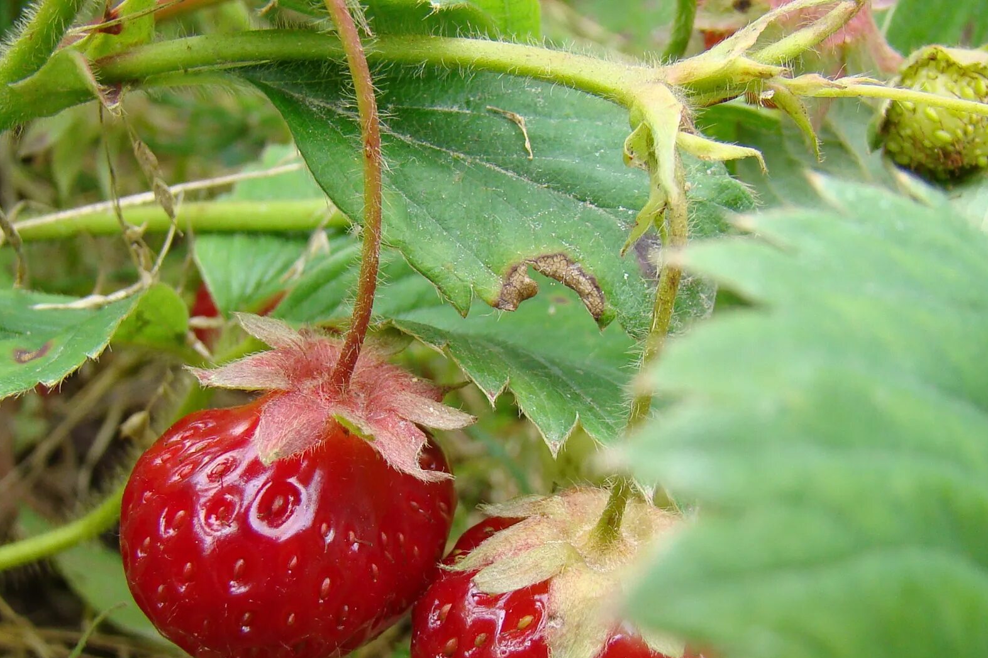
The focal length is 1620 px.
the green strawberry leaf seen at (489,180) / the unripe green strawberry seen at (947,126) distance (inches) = 1.8
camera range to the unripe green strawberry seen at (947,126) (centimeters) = 15.3
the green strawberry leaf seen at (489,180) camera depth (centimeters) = 14.0
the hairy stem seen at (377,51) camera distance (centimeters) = 13.4
